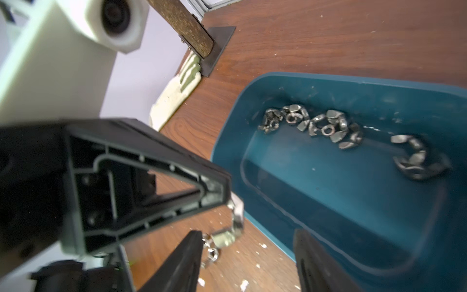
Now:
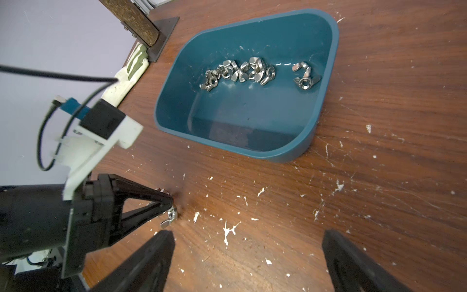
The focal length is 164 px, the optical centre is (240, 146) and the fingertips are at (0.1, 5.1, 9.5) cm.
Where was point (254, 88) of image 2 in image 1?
[329, 148]
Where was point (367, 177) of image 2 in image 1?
out of view
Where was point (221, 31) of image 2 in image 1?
[298, 77]
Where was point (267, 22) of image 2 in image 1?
[373, 86]
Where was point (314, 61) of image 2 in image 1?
[436, 140]
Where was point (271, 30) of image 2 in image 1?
[376, 92]
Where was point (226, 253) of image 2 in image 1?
out of view
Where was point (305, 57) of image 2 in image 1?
[417, 128]
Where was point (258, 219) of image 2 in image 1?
out of view
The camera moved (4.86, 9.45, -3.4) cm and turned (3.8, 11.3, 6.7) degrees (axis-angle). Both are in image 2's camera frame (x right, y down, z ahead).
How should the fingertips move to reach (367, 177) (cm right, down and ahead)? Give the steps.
In image 1: out of view, so can't triangulate
Estimated depth ≈ 16.5 cm
Right of the camera ≈ 12.8 cm
Down from the camera ≈ 2.8 cm
Offset = (right, down, depth) - fingertips = (12.8, 2.8, 16.5) - (0.1, 5.1, 9.5) = (12.7, -2.3, 7.0) cm
Is that point where the fingertips would close? no
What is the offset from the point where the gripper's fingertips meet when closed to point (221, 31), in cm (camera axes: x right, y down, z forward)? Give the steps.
In image 1: (298, 77)
Lens distortion: small
With the camera's turn undone = (298, 77) rotated by (-3.8, -11.3, -6.7) degrees = (256, 88)
Disparity in y = 88 - 31 = 57 px
Pixels from centre = 88 - 146 = -58 px
Depth = (focal length * move down - pixels from centre * move ahead) / disparity = (164 * 9.45 - (-58) * (-3.4)) / 57 = (1549.8 - 197.2) / 57 = 1352.6 / 57 = 23.7 cm
Right of the camera ≈ -2.8 cm
Down from the camera ≈ -15.6 cm
Offset = (right, down, depth) - fingertips = (-2.8, -15.6, 23.7) - (0.1, 5.1, 9.5) = (-2.9, -20.7, 14.2) cm
Is that point where the fingertips would close? no
